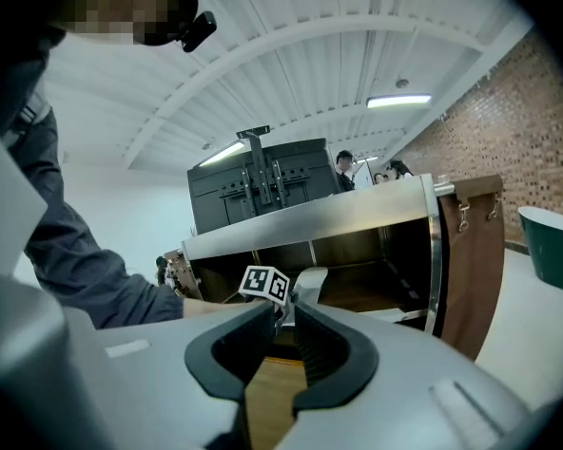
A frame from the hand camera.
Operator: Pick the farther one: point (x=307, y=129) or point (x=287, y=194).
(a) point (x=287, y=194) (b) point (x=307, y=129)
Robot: b
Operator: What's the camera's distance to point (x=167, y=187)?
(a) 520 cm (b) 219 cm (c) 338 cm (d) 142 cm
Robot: b
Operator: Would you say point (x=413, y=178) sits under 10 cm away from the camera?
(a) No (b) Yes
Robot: a
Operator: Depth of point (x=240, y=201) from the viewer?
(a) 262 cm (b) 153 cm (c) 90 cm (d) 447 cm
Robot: c
